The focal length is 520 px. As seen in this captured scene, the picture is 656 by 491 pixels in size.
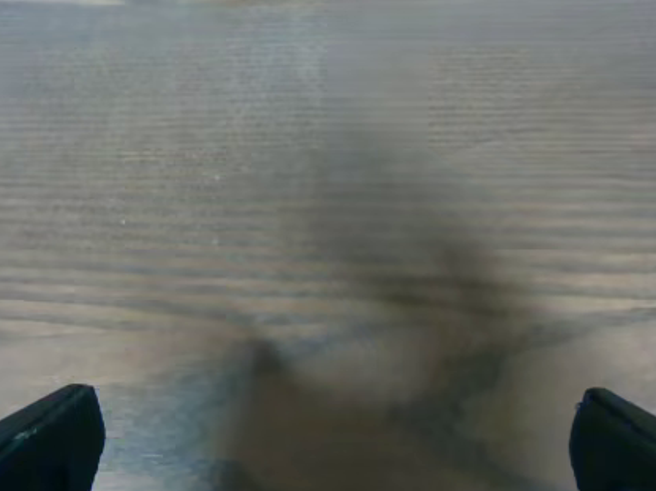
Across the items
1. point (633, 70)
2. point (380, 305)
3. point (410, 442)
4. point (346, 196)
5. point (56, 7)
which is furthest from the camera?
point (56, 7)

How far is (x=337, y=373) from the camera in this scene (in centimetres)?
17.8

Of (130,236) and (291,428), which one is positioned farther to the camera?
(130,236)

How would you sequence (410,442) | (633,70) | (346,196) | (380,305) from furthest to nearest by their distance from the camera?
(633,70), (346,196), (380,305), (410,442)

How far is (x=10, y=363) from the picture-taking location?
18.3 cm

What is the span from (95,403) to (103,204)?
0.443 feet

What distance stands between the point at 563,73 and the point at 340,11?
11.3 centimetres

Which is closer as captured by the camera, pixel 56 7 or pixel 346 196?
pixel 346 196

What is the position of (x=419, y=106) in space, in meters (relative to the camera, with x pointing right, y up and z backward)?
(0.041, 0.063, -0.229)

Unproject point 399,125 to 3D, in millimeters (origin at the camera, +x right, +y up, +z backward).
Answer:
(31, 53, -225)

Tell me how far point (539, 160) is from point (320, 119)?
0.096m

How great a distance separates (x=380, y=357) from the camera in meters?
0.180

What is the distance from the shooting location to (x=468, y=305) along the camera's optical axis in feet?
0.613

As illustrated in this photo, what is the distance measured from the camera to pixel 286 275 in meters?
0.195

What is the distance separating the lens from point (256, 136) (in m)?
0.225

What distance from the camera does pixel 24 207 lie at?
0.212m

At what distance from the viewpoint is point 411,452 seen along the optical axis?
0.166 metres

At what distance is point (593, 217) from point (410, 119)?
0.281ft

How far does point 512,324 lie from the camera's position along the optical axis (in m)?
0.183

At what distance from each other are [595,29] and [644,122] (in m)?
0.059

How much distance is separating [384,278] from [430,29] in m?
0.137

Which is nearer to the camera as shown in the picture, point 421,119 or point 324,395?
point 324,395

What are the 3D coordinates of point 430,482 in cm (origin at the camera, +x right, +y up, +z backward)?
(3.2, -7.4, -16.1)
